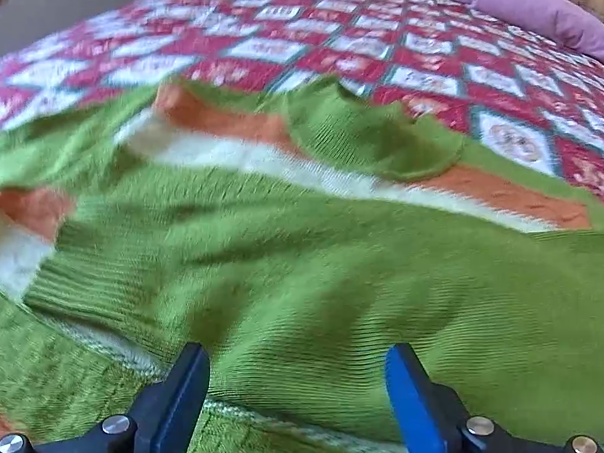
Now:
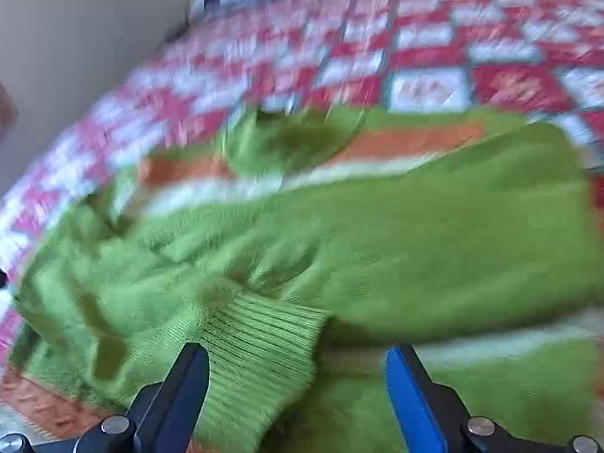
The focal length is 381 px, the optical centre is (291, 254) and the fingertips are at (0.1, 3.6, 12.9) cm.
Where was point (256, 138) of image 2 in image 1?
[345, 116]
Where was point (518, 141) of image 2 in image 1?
out of view
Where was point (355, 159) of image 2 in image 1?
[460, 192]
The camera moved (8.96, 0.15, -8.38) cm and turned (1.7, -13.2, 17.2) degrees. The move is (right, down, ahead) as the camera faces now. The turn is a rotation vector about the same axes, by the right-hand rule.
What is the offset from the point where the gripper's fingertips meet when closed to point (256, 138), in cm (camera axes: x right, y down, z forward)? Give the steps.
Match in image 1: (345, 116)
Lens distortion: small
With the camera's turn undone = (345, 116) rotated by (-1.7, 13.2, -17.2) degrees = (392, 99)
Disparity in x = 392 − 256 = 136 px
Pixels from centre = 392 − 291 = 101 px
Depth = (focal length × move right − pixels from centre × move ahead) / disparity = (381 × 8.96 − 101 × (-8.38)) / 136 = (3413.76 − (-846.38)) / 136 = 4260.14 / 136 = 31.3 cm
Right of the camera ≈ -3.0 cm
Down from the camera ≈ -9.9 cm
From the fingertips = (right, down, depth) − fingertips = (-3.0, -9.9, 31.3) − (0.1, 3.6, 12.9) = (-3.1, -13.5, 18.4) cm
Would the fingertips close on that exact spot? no
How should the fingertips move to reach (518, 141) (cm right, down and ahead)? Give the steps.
Match in image 1: out of view, so can't triangulate
Estimated depth ≈ 20.2 cm
Right of the camera ≈ 14.4 cm
Down from the camera ≈ -7.2 cm
From the fingertips = (right, down, depth) − fingertips = (14.4, -7.2, 20.2) − (0.1, 3.6, 12.9) = (14.3, -10.8, 7.3) cm
Would the fingertips close on that exact spot? no
